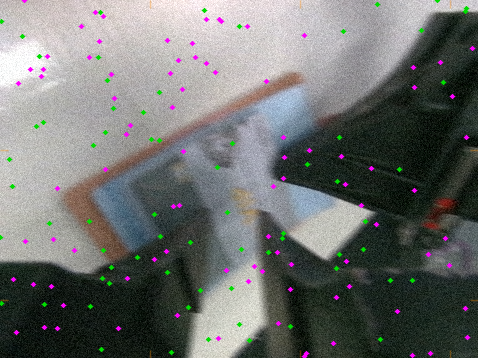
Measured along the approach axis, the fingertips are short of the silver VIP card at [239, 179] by 3.0 cm.
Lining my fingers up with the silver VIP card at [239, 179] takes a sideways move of 0.3 cm right.
